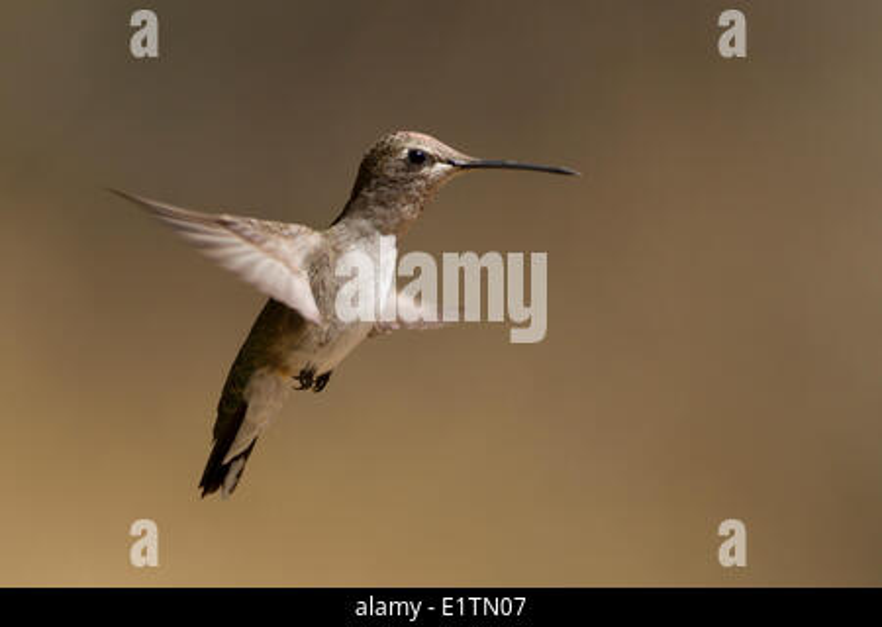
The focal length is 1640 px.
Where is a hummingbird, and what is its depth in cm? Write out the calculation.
Position in the image: (312, 285)
Edges: (202, 496), (430, 140)
Size in pixels = sqrt((430 - 202)**2 + (496 - 140)**2) = 423 px
True size ~ 6.3 cm
Distance from the camera = focal length * true size / size in pixels = 1640 * 6.3 / 423 = 24.4 cm
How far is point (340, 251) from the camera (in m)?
0.245
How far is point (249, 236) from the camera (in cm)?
22.6
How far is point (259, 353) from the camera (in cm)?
25.8
